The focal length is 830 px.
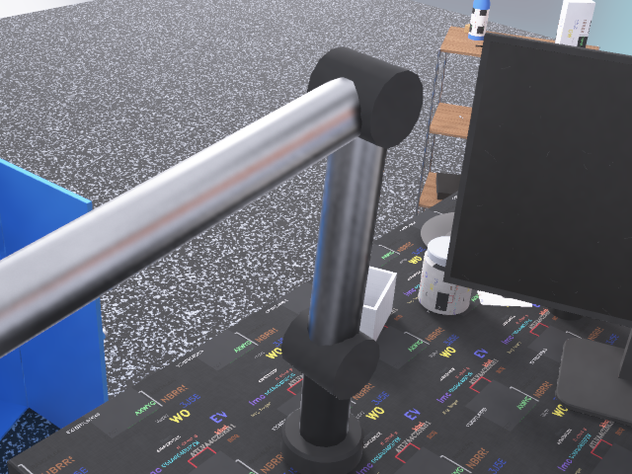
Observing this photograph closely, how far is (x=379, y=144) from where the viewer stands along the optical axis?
0.808 meters

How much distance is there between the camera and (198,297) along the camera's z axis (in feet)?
9.432

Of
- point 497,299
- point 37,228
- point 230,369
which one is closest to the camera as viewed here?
point 230,369

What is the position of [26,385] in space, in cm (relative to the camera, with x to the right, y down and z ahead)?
(-80.4, 41.2, 231.5)

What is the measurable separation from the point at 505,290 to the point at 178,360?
0.480m

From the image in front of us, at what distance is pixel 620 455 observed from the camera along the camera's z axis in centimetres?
108.2

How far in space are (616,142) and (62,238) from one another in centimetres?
71.4

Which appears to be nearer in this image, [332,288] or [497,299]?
[332,288]

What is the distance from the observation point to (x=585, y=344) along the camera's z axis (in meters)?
1.271

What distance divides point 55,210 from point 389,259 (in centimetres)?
84.1

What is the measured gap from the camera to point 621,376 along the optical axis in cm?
120.2

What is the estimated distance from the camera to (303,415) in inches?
39.77

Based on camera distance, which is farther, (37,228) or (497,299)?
(37,228)

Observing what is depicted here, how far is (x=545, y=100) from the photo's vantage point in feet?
3.430

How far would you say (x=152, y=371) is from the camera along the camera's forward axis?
2.525m

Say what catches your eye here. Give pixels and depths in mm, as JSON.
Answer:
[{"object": "monitor", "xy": [610, 218], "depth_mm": 1088}]

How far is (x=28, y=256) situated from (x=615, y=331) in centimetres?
100.3

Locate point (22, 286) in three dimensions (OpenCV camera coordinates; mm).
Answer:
(-207, 35, 588)
